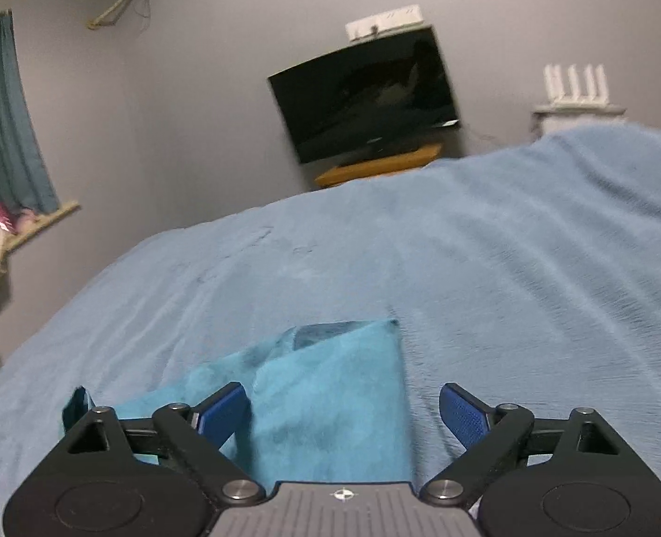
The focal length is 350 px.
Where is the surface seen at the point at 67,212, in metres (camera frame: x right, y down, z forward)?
(-1.511, -0.369, 1.581)

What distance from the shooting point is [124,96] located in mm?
1847

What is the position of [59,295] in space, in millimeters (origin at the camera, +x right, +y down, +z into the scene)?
(-1513, 98, 1508)

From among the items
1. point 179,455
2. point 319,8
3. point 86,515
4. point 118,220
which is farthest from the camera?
point 118,220

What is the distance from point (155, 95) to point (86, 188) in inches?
28.06

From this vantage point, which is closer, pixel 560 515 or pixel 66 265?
pixel 560 515

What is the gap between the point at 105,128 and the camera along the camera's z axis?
175.7 centimetres

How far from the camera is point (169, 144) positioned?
76.79 inches

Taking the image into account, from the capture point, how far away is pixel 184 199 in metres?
2.104

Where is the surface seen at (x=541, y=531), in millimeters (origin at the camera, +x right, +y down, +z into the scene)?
(34, 42, 37)

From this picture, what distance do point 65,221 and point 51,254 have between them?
20.9cm

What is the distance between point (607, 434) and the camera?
6.1 centimetres

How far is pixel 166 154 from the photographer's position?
1.996 meters

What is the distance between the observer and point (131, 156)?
1915mm

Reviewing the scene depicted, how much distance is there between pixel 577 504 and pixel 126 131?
248.8 centimetres

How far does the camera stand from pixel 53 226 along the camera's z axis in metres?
1.510

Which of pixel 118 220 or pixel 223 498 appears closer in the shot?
pixel 223 498

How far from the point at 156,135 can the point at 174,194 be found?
1.400 ft

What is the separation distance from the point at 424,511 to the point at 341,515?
15 mm

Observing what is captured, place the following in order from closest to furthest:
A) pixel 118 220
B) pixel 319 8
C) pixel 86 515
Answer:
pixel 86 515, pixel 319 8, pixel 118 220

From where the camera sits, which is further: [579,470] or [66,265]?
[66,265]

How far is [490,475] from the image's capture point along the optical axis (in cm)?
5.7

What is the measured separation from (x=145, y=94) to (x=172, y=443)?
244.3 cm
